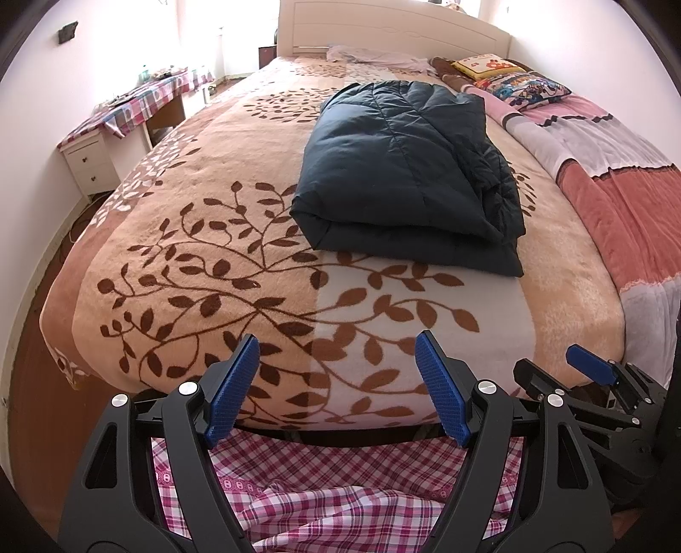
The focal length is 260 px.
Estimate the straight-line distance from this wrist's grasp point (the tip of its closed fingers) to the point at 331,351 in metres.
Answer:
0.098

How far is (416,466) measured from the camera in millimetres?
235

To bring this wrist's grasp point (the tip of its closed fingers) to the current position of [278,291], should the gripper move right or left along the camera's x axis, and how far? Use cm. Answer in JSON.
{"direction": "left", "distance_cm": 5.7}

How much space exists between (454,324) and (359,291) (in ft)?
0.335

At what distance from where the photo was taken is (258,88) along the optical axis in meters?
0.746

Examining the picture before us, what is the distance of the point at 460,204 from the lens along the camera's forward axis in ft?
0.741

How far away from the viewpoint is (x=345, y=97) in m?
0.335

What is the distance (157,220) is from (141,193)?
12.1 cm

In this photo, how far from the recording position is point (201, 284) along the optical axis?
0.244 metres

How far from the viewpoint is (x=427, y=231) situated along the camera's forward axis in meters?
0.256

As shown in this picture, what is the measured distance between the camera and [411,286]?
0.261m

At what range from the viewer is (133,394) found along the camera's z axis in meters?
0.222

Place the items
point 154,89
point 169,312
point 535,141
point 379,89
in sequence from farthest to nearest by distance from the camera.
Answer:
point 154,89, point 535,141, point 379,89, point 169,312

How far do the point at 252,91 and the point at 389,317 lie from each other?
0.900m

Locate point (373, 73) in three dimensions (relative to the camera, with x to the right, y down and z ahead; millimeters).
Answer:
(178, -982, 999)

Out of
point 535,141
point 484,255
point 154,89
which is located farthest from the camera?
point 154,89

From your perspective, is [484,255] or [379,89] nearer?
[484,255]

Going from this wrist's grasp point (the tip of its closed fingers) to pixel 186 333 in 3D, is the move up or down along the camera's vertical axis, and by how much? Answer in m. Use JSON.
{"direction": "down", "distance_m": 0.025}

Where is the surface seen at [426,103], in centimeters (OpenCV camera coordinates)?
(11.5, -21.7, 26.8)

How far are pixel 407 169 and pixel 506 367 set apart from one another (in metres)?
0.230

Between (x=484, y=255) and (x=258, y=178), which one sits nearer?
(x=484, y=255)

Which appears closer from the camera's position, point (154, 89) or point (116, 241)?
point (116, 241)

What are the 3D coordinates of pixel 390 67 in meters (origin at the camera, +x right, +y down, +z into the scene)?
(0.327, -1.253, 1.201)

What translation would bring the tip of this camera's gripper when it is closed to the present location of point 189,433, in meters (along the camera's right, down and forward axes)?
(-0.042, 0.011, -0.076)

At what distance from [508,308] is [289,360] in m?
0.244

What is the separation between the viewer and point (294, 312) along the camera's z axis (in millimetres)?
235

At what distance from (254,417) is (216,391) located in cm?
18.3
